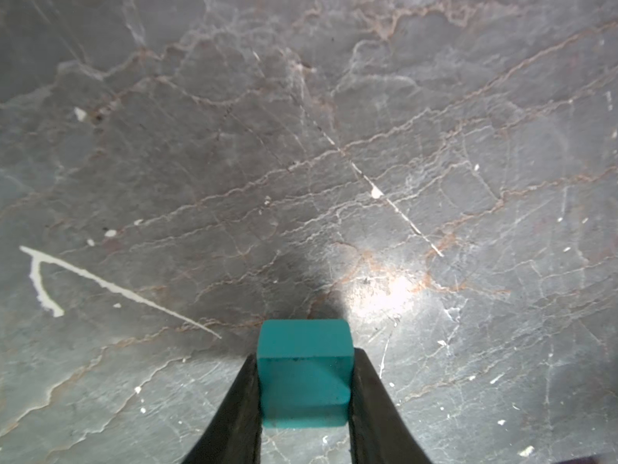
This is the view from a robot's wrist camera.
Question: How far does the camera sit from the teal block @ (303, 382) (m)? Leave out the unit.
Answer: 0.081

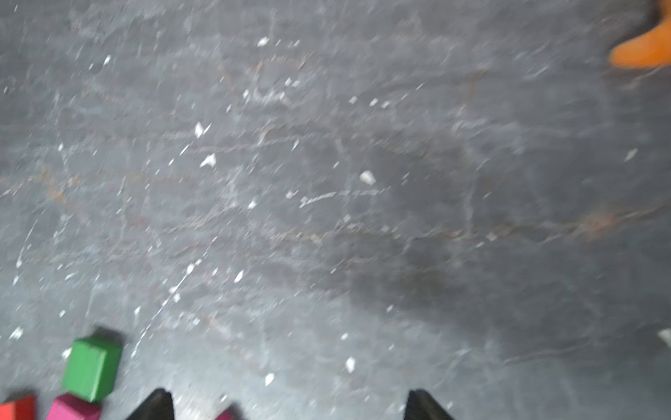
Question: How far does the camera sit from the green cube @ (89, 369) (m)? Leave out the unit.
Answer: 0.181

